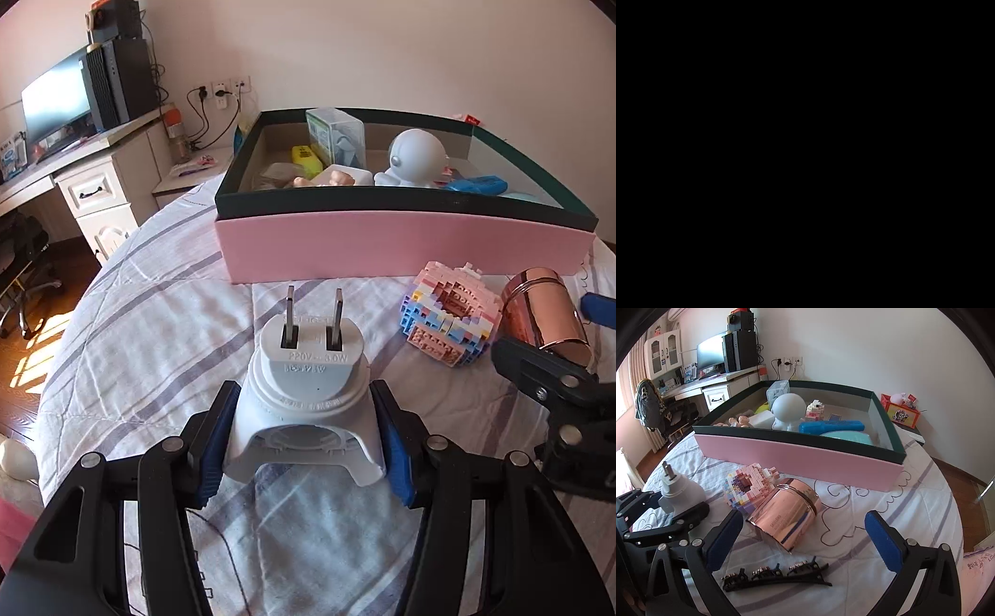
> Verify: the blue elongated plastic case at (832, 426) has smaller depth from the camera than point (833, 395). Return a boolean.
True
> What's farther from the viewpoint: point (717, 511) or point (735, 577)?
point (717, 511)
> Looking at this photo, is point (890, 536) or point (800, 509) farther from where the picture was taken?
point (800, 509)
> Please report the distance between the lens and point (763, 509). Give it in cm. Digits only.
10.8
